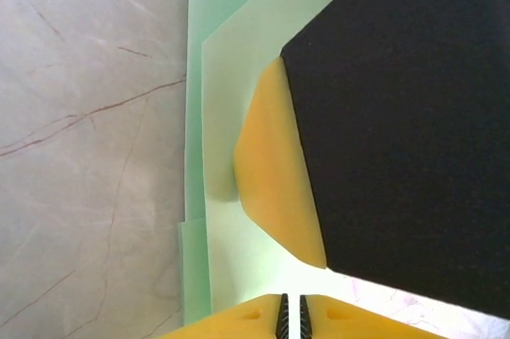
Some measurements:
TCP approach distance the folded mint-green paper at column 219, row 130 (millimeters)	31
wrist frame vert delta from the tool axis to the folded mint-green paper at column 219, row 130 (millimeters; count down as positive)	-36
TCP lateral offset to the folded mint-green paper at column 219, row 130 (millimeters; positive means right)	-20
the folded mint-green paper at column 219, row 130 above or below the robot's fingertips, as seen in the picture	above
